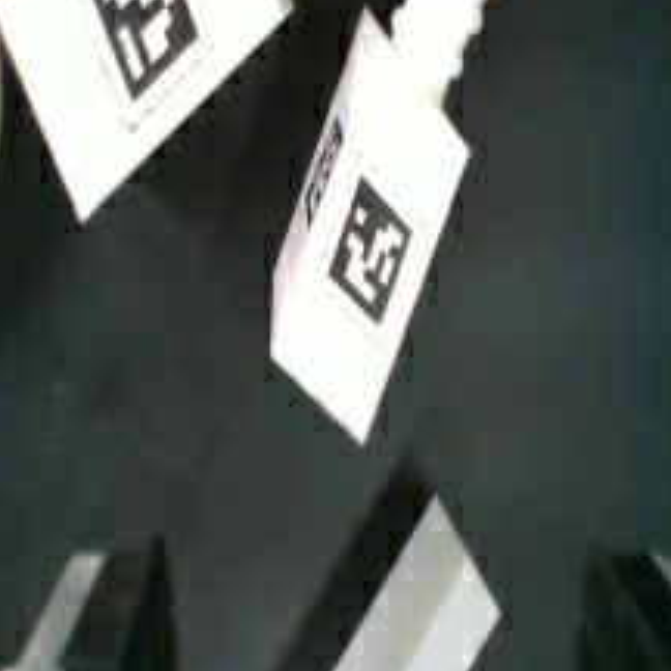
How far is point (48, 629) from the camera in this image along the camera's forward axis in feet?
0.23

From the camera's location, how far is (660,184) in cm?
21.0

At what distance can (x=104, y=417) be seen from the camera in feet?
0.57

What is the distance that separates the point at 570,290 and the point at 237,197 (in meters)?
0.14

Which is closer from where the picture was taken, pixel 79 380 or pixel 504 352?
pixel 79 380

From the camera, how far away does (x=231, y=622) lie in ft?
0.64

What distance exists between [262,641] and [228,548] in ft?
0.09

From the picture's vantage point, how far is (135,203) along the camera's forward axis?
0.17 m

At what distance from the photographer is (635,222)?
210 mm

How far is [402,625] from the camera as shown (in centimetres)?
19.0

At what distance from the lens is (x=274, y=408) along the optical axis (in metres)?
0.19

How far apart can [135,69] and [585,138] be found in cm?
17.0

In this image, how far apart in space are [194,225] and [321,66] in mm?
54

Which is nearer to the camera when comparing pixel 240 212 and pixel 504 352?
pixel 240 212

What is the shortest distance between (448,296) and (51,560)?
0.16 m

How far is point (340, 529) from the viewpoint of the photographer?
0.20 m

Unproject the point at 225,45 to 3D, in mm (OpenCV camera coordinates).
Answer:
(-30, -44, 133)

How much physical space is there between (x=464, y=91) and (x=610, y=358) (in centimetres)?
9.9

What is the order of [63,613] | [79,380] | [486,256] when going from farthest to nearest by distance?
[486,256] > [79,380] > [63,613]

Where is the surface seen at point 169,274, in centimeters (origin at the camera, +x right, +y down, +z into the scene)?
(-5.7, -1.2, 17.1)

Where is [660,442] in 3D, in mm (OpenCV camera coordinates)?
(154, 29, 231)

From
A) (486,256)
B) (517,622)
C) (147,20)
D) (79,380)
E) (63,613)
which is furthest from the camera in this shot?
(517,622)

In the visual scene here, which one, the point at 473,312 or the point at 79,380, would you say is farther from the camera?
the point at 473,312
